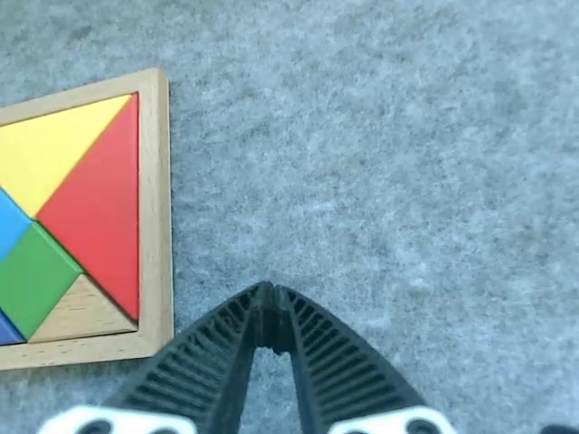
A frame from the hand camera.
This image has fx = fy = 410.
Operator: Guess how far point (537, 359) is from the lens. (in inches)
Robot: Approximately 4.9 in.
Operator: Let me know the depth of point (332, 146). (in inches)
Robot: Approximately 6.2 in.
Operator: Now find how far point (335, 199) is from point (2, 127). (in inches)
Robot: Approximately 6.4 in.
